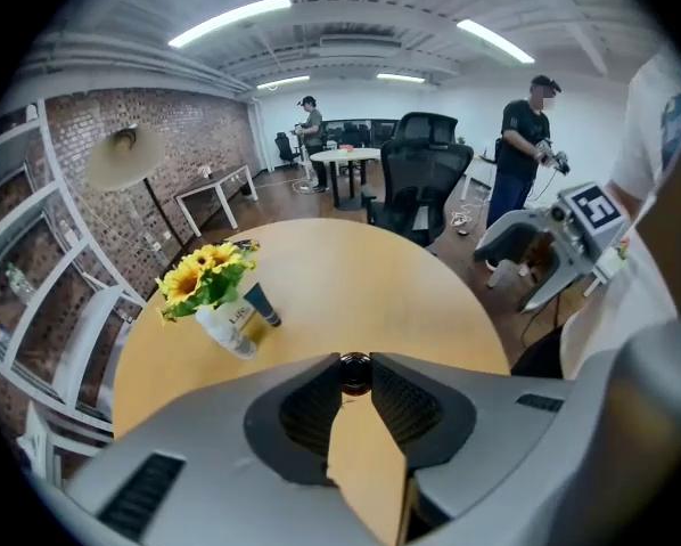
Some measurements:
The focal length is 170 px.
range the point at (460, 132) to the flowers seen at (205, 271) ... 542.9 cm
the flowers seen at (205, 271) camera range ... 25.1 cm
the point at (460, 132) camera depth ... 292.7 cm
